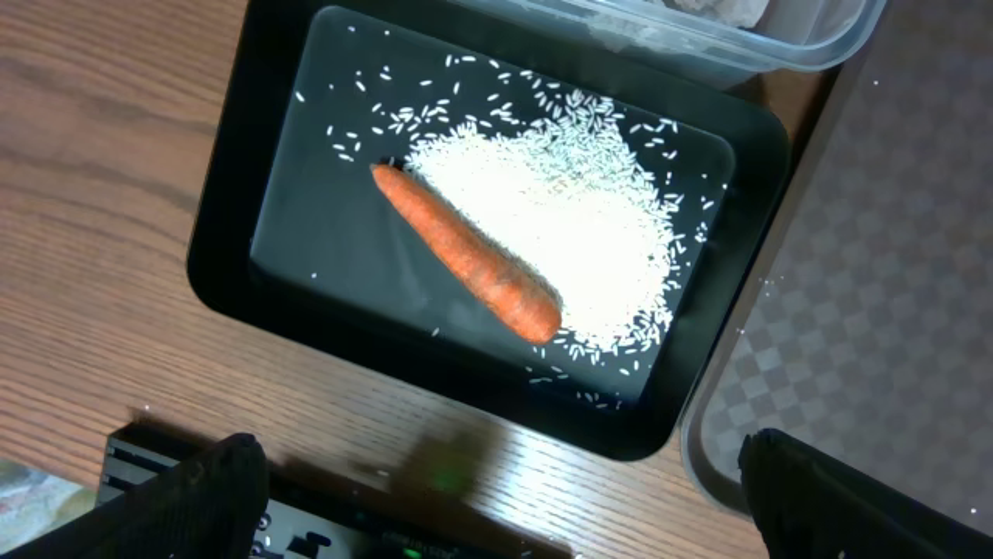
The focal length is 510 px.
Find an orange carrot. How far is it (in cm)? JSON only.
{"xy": [470, 255], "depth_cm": 27.1}
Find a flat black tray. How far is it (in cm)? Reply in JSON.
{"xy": [280, 233], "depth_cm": 30.0}
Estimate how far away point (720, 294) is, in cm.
26.3
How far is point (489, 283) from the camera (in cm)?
26.8
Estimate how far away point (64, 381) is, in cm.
33.1
